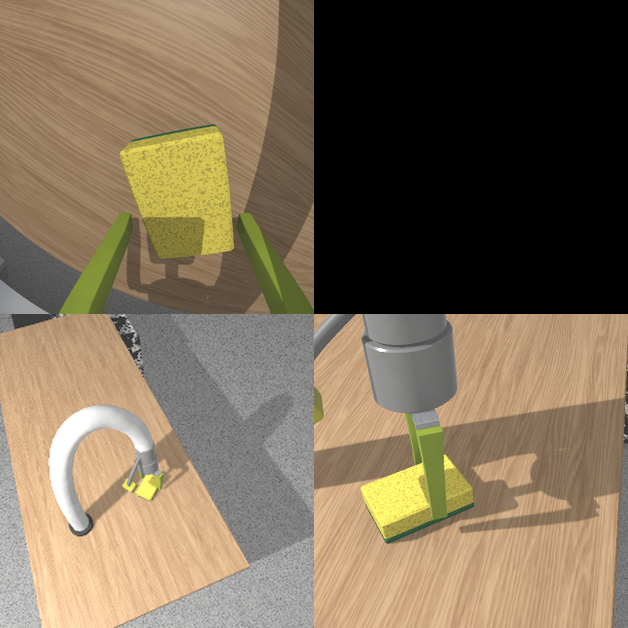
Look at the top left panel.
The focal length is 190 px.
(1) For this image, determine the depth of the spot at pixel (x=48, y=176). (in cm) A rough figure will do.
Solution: 18cm
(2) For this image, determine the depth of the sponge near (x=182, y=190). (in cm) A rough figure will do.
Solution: 12cm
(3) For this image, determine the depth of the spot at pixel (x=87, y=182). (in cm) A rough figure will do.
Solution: 17cm
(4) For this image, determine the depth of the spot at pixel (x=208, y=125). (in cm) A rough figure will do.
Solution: 13cm
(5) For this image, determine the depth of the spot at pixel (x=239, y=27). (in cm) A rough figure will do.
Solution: 10cm
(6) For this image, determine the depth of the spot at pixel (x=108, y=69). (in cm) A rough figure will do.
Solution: 13cm
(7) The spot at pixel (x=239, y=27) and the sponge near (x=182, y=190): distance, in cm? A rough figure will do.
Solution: 12cm
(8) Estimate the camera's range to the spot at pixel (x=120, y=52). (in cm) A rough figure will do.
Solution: 13cm
